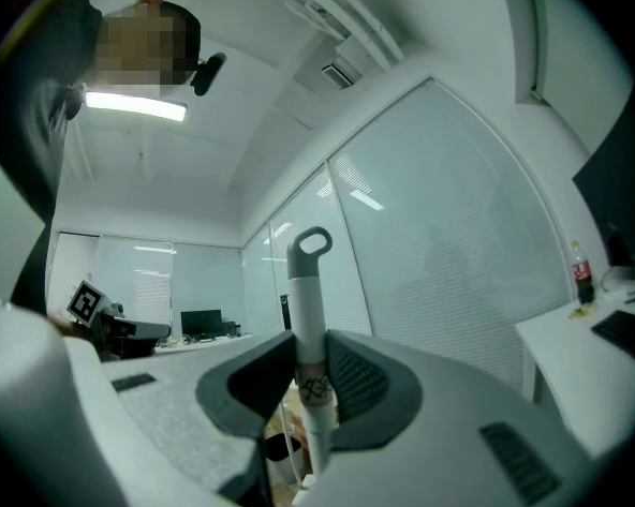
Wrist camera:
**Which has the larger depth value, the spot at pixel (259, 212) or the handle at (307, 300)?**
spot at pixel (259, 212)

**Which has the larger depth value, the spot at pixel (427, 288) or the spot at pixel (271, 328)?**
spot at pixel (271, 328)

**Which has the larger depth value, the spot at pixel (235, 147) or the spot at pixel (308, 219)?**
spot at pixel (235, 147)

